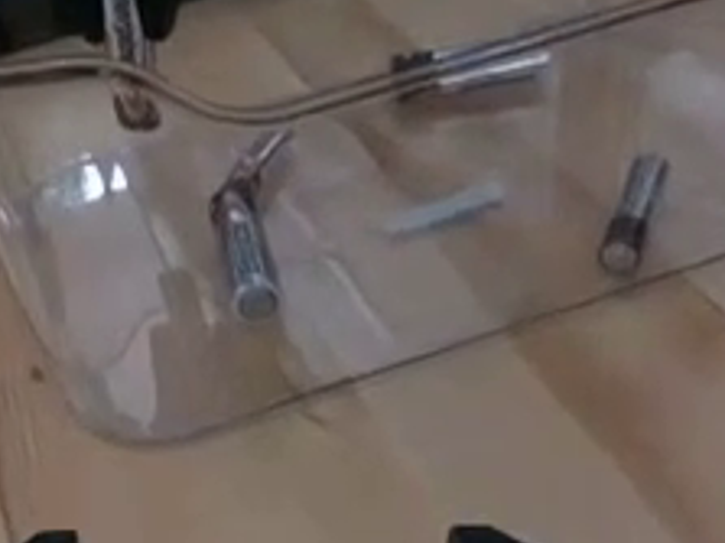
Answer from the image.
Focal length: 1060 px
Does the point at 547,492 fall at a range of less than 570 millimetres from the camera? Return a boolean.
True
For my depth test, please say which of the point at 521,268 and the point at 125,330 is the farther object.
The point at 521,268.
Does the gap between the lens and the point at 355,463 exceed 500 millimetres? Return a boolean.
False
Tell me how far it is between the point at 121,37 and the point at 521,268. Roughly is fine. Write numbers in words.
One hundred twenty-four millimetres.
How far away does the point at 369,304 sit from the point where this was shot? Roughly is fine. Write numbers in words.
Two hundred sixty-nine millimetres.
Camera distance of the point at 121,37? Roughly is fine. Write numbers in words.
Two hundred ninety-two millimetres.
